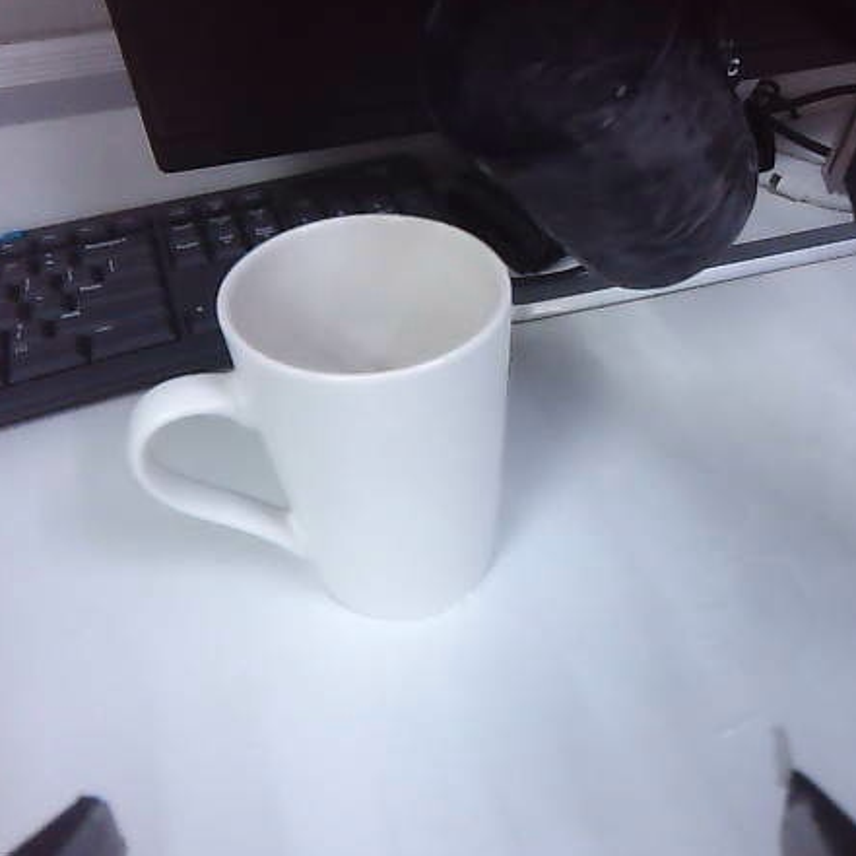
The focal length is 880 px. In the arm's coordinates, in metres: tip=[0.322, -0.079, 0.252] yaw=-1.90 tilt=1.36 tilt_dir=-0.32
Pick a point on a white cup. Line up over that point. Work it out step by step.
White cup: pixel (375, 410)
Spot straight below the gripper: below the picture
Gap right in the picture ≈ -0.035 m
Gap up in the picture ≈ 0.145 m
Picture right, in the arm's axes = (cos(yaw), sin(yaw)) = (cos(-1.90), sin(-1.90)) = (-0.323, -0.946)
Picture up, in the arm's axes = (-sin(yaw), cos(yaw)) = (0.946, -0.323)
Move = gap right * picture right + gap up * picture up = -0.035 * (-0.323, -0.946) + 0.145 * (0.946, -0.323) = (0.148, -0.014) m
Target = tip + move = (0.322, -0.079) + (0.148, -0.014) = (0.470, -0.093) m
Length of the move = sqrt(0.148^2 + (-0.014)^2) = 0.149 m
Lined up to begin with (within 0.02 m)? 0.149 >= 0.02, so no
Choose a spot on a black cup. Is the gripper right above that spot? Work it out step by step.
Black cup: pixel (598, 109)
Spot straight below the gripper: below the picture
Gap right in the picture ≈ 0.025 m
Gap up in the picture ≈ 0.187 m
Picture right, in the arm's axes = (cos(yaw), sin(yaw)) = (cos(-1.90), sin(-1.90)) = (-0.323, -0.946)
Picture up, in the arm's axes = (-sin(yaw), cos(yaw)) = (0.946, -0.323)
Move = gap right * picture right + gap up * picture up = 0.025 * (-0.323, -0.946) + 0.187 * (0.946, -0.323) = (0.169, -0.084) m
Target = tip + move = (0.322, -0.079) + (0.169, -0.084) = (0.491, -0.163) m
Length of the move = sqrt(0.169^2 + (-0.084)^2) = 0.189 m
Lined up (within 0.02 m)? 0.189 >= 0.02, so no
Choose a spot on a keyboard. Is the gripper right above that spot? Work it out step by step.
Keyboard: pixel (45, 323)
Spot straight below the gripper: below the picture
Gap right in the picture ≈ -0.218 m
Gap up in the picture ≈ 0.300 m
Picture right, in the arm's axes = (cos(yaw), sin(yaw)) = (cos(-1.90), sin(-1.90)) = (-0.323, -0.946)
Picture up, in the arm's axes = (-sin(yaw), cos(yaw)) = (0.946, -0.323)
Move = gap right * picture right + gap up * picture up = -0.218 * (-0.323, -0.946) + 0.300 * (0.946, -0.323) = (0.354, 0.109) m
Target = tip + move = (0.322, -0.079) + (0.354, 0.109) = (0.676, 0.030) m
Length of the move = sqrt(0.354^2 + 0.109^2) = 0.370 m
Lined up (within 0.02 m)? 0.370 >= 0.02, so no
